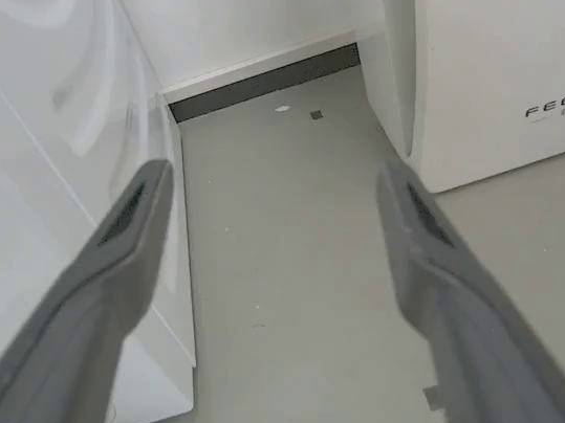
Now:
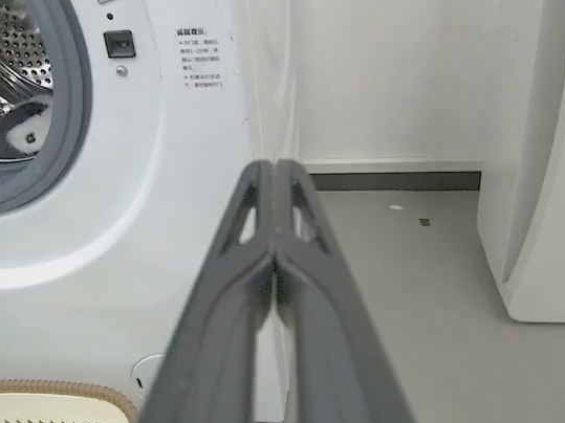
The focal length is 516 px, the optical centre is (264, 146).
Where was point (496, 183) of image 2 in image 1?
[373, 51]
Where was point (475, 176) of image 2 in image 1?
[352, 49]
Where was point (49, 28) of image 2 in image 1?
out of view
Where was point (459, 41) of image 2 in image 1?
out of view
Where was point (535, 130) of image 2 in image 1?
out of view
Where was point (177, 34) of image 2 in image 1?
out of view
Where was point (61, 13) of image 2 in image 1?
out of view
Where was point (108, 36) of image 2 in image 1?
out of view
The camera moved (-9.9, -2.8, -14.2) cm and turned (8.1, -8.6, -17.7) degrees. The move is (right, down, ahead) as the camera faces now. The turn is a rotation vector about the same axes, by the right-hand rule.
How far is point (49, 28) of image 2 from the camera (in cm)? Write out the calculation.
Same point in image 1: out of view, so can't triangulate
Depth by eye ≈ 40.0 cm
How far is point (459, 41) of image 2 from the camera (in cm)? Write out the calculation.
Same point in image 1: out of view, so can't triangulate
Depth by eye ≈ 86.1 cm
